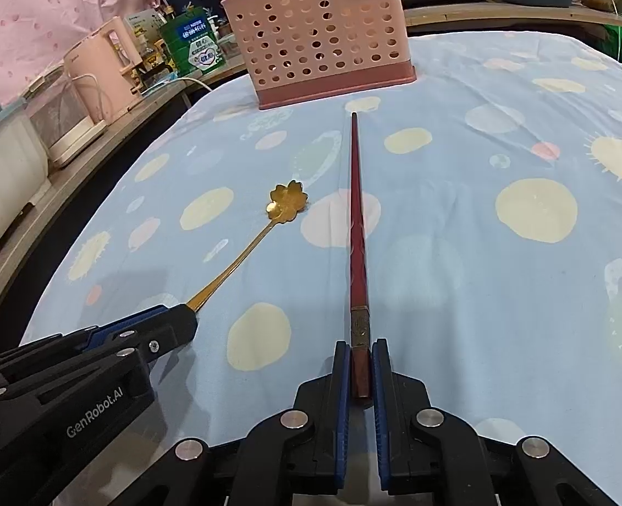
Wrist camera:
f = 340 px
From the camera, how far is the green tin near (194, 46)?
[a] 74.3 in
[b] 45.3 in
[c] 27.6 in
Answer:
[c]
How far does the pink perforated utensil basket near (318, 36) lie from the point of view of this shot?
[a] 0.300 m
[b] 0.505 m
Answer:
[a]
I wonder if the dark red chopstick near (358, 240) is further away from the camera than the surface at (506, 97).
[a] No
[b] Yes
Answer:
[a]
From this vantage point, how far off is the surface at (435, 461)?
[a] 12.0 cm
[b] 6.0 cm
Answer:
[b]
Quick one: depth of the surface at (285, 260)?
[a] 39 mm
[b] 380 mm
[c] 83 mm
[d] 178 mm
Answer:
[d]
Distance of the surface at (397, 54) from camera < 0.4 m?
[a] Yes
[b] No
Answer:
[a]
